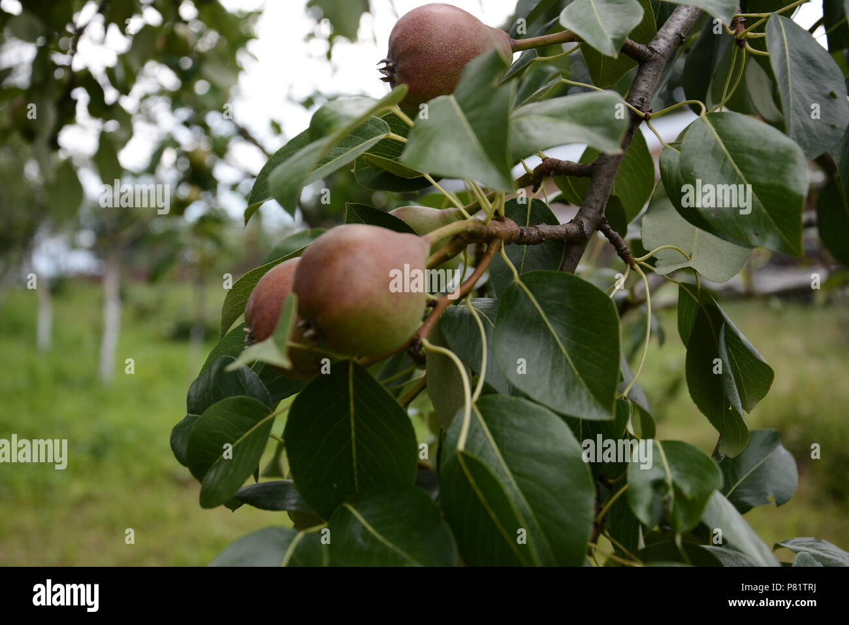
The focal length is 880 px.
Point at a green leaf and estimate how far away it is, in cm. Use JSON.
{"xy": [516, 486], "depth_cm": 31.5}
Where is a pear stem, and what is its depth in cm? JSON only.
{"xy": [543, 40], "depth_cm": 41.6}
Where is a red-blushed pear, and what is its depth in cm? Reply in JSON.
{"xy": [362, 288], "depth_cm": 31.1}
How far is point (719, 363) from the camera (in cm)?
42.7
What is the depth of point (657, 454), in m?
0.350
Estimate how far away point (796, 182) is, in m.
0.344
